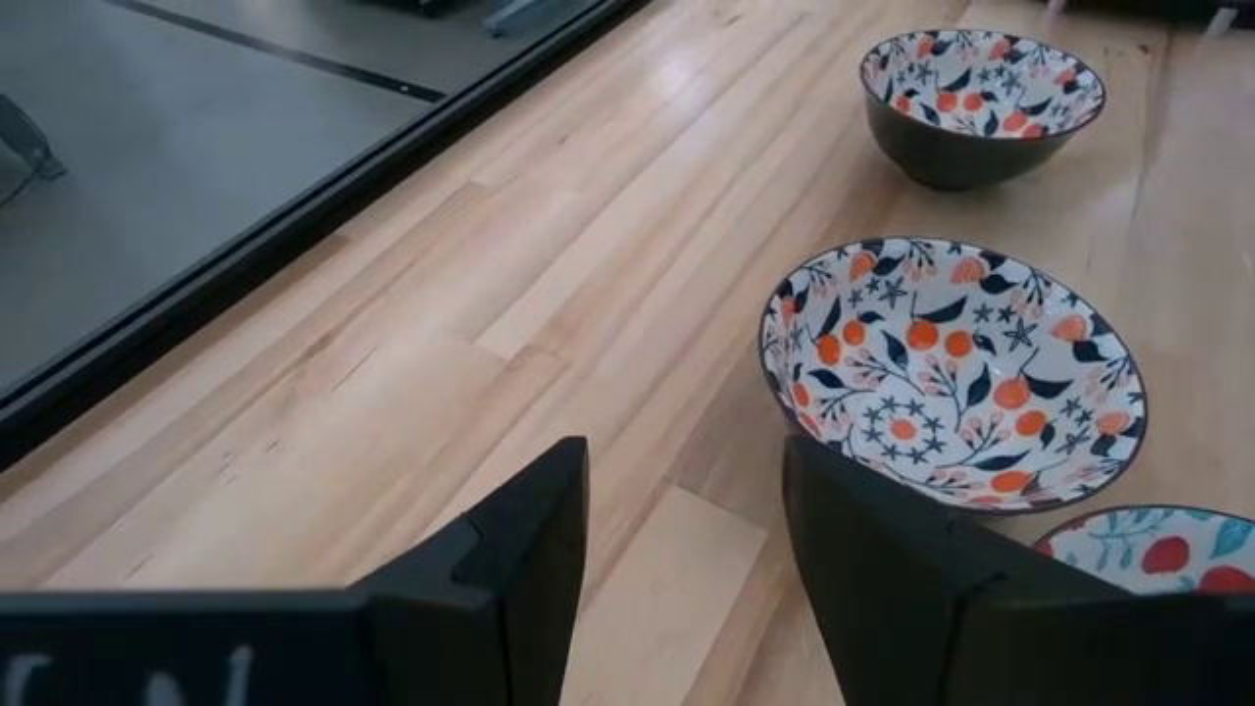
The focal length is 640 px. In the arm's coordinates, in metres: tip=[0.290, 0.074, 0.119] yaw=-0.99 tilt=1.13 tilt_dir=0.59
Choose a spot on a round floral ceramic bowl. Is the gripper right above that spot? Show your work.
Round floral ceramic bowl: at (948, 365)
Where the gripper would land: (678, 700)
Offset right in the image ≈ 0.115 m
Offset up in the image ≈ 0.116 m
Image right, in the arm's axes = (cos(yaw), sin(yaw)) = (cos(-0.99), sin(-0.99)) = (0.549, -0.836)
Image up, in the arm's axes = (-sin(yaw), cos(yaw)) = (0.836, 0.549)
Move = offset right · image right + offset up · image up = 0.115 · (0.549, -0.836) + 0.116 · (0.836, 0.549) = (0.160, -0.032) m
Target = tip + move = (0.290, 0.074) + (0.160, -0.032) = (0.450, 0.042) m
Length of the move = √(0.160² + (-0.032)²) = 0.163 m
Lined up (within 0.02 m)? 0.163 ≥ 0.02, so no
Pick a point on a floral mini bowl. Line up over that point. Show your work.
Floral mini bowl: at (983, 97)
Where the gripper would land: (678, 700)
Offset right in the image ≈ 0.196 m
Offset up in the image ≈ 0.311 m
Image right, in the arm's axes = (cos(yaw), sin(yaw)) = (cos(-0.99), sin(-0.99)) = (0.549, -0.836)
Image up, in the arm's axes = (-sin(yaw), cos(yaw)) = (0.836, 0.549)
Move = offset right · image right + offset up · image up = 0.196 · (0.549, -0.836) + 0.311 · (0.836, 0.549) = (0.368, 0.007) m
Target = tip + move = (0.290, 0.074) + (0.368, 0.007) = (0.658, 0.081) m
Length of the move = √(0.368² + 0.007²) = 0.368 m
Already lined up (within 0.02 m)? 0.368 ≥ 0.02, so no
